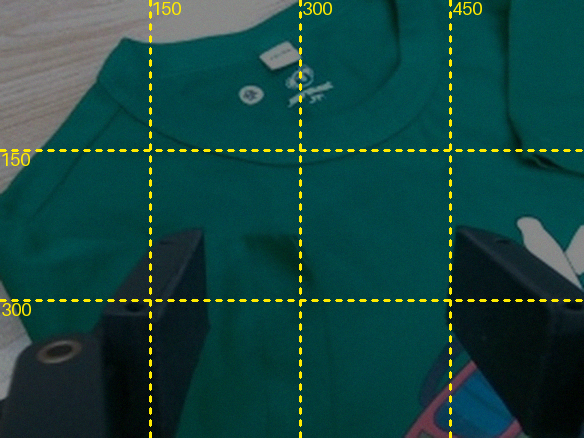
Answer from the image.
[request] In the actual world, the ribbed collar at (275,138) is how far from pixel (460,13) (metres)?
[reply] 0.121 m.
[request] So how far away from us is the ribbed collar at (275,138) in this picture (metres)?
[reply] 0.186 m.
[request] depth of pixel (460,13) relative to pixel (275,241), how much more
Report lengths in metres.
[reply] 0.066 m.
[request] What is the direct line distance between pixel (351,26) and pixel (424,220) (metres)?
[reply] 0.102 m.
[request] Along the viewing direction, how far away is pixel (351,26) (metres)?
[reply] 0.220 m.
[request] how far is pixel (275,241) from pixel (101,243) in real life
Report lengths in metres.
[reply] 0.060 m.
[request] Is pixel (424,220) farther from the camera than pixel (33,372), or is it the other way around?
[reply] Pixel (424,220).
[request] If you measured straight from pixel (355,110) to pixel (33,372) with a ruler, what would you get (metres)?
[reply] 0.163 m.
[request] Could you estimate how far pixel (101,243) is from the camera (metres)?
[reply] 0.157 m.
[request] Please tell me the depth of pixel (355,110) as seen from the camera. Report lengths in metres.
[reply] 0.196 m.
